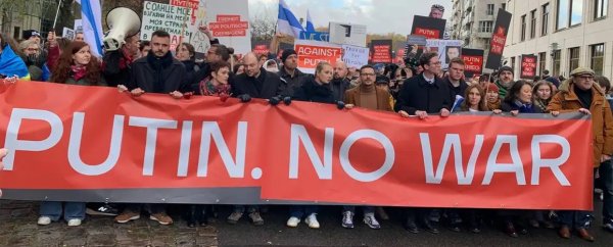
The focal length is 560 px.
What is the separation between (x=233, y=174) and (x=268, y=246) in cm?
82

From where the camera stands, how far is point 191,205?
5566 millimetres

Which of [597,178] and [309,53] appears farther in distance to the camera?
[309,53]

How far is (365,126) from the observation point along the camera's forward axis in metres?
5.70

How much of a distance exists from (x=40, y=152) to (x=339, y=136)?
284cm

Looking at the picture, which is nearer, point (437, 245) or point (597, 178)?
point (437, 245)

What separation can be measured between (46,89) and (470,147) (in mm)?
4181

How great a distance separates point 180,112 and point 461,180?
2.91m

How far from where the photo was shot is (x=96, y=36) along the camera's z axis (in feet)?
20.0

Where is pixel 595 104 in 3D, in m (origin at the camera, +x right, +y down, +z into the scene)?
(3.07, -0.20, 5.93)

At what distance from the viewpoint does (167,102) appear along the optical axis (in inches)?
215

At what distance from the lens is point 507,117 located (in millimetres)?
5801

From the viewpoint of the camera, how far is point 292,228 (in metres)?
5.68

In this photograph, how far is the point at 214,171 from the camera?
5.46m

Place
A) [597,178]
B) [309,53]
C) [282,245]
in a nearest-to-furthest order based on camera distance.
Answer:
[282,245] → [597,178] → [309,53]

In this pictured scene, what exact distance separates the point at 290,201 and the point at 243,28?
145 inches

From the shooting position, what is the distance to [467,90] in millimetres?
6094

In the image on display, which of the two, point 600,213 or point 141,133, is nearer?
point 141,133

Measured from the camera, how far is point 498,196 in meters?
5.73

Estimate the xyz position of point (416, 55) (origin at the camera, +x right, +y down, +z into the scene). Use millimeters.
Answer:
(2622, -1622, 13336)

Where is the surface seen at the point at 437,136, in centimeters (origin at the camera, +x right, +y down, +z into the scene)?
(135, 13, 573)

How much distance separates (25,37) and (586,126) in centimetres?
812

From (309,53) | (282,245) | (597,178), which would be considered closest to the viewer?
(282,245)
